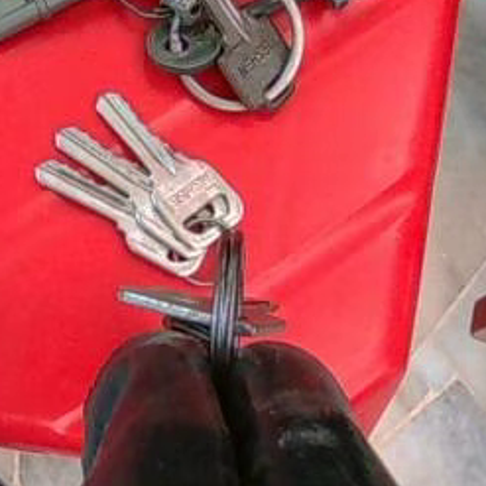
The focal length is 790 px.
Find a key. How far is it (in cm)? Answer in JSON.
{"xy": [54, 176], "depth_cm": 19.2}
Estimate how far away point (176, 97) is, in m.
0.20
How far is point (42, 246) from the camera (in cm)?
19.3
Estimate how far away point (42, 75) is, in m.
0.19
